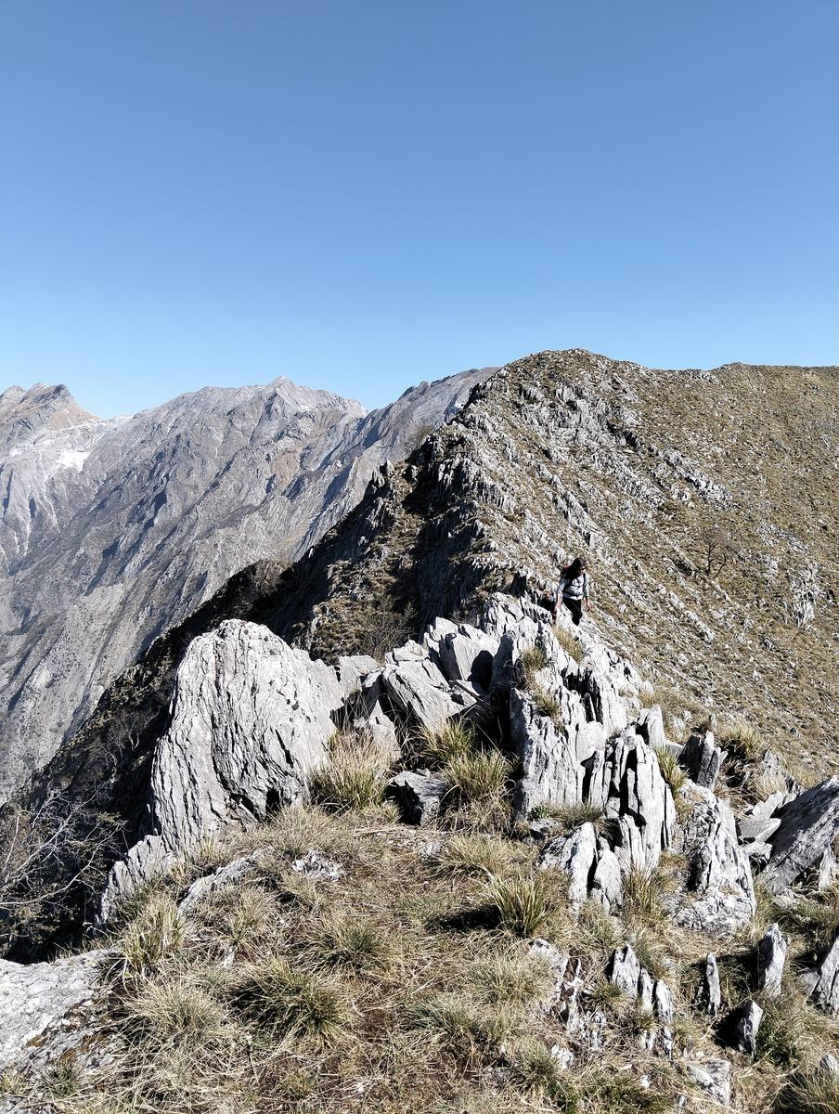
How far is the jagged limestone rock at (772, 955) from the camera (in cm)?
330.0
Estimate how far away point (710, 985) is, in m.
3.254
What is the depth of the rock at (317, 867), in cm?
420.0
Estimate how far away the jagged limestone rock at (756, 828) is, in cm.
530.0
